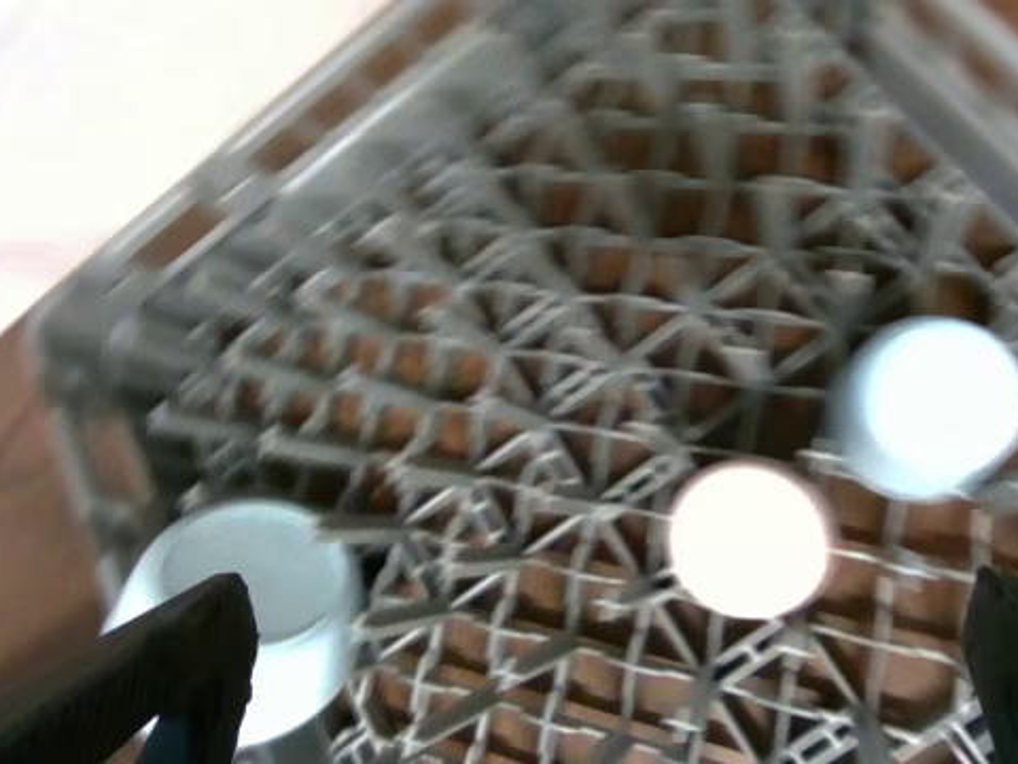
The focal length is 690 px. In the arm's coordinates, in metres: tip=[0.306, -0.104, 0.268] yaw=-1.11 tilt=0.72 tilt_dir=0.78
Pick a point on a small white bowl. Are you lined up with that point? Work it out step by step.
Small white bowl: at (934, 391)
Spot straight below the gripper: (742, 580)
Error right in the image ≈ 0.072 m
Error up in the image ≈ 0.067 m
Image right, in the arm's axes = (cos(yaw), sin(yaw)) = (cos(-1.11), sin(-1.11)) = (0.445, -0.896)
Image up, in the arm's axes = (-sin(yaw), cos(yaw)) = (0.896, 0.445)
Move = error right × image right + error up × image up = 0.072 × (0.445, -0.896) + 0.067 × (0.896, 0.445) = (0.092, -0.035) m
New position = tip + move = (0.306, -0.104) + (0.092, -0.035) = (0.398, -0.139) m
Length of the move = √(0.092² + (-0.035)²) = 0.098 m
Lined up (within 0.02 m)? 0.098 ≥ 0.02, so no
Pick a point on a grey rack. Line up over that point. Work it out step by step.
Grey rack: at (505, 289)
Spot straight below the gripper: (742, 580)
Error right in the image ≈ -0.141 m
Error up in the image ≈ 0.161 m
Image right, in the arm's axes = (cos(yaw), sin(yaw)) = (cos(-1.11), sin(-1.11)) = (0.445, -0.896)
Image up, in the arm's axes = (-sin(yaw), cos(yaw)) = (0.896, 0.445)
Move = error right × image right + error up × image up = -0.141 × (0.445, -0.896) + 0.161 × (0.896, 0.445) = (0.082, 0.198) m
New position = tip + move = (0.306, -0.104) + (0.082, 0.198) = (0.388, 0.094) m
Length of the move = √(0.082² + 0.198²) = 0.214 m
Lined up before the move (within 0.02 m)? 0.214 ≥ 0.02, so no
